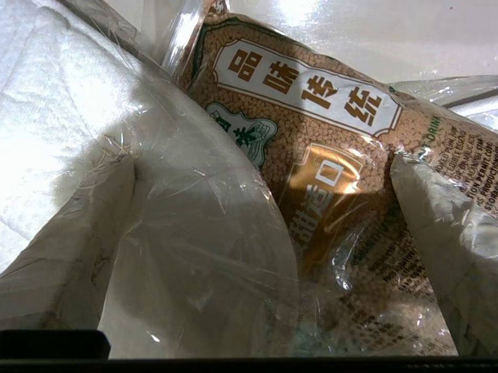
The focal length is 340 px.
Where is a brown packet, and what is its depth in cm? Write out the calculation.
Location: (320, 123)
Edges: (315, 303), (410, 96)
Size in the image = sqrt((410 - 315)^2 + (303 - 96)^2) = 228 px
Physical size: about 9.8 cm
Distance = focal length * physical size / size in the image = 340 * 9.8 / 228 = 14.6 cm
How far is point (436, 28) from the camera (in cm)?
16.5
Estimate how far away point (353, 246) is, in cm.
14.2
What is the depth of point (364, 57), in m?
0.17
